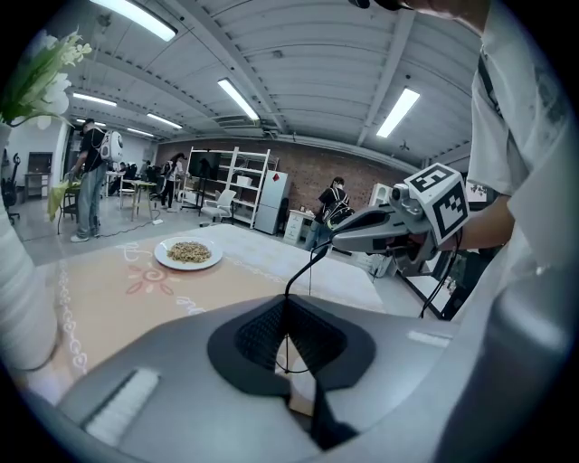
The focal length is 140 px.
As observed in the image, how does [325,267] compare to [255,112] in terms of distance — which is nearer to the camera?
[325,267]

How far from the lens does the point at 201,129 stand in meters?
3.688

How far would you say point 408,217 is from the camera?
140 mm

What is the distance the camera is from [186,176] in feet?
11.468

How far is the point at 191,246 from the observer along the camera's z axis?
276 mm

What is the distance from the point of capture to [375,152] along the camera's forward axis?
2.684 m

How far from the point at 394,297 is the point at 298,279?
8.350 feet

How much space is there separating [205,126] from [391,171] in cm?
566.3

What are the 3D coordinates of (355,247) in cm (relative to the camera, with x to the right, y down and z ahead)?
(9.7, 2.7, 17.6)

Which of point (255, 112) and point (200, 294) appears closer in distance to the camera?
point (200, 294)

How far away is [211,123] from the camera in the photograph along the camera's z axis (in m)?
3.221

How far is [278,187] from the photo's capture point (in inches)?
122.92

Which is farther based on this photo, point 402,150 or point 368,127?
point 402,150

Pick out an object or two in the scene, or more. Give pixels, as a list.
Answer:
- glasses [315, 258]

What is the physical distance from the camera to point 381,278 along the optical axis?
8.032ft

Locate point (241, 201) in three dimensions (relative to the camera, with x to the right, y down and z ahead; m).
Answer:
(-1.151, -0.699, 3.440)

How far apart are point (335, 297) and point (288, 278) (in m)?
0.113

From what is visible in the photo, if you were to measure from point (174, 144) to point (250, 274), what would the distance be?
24.855 feet
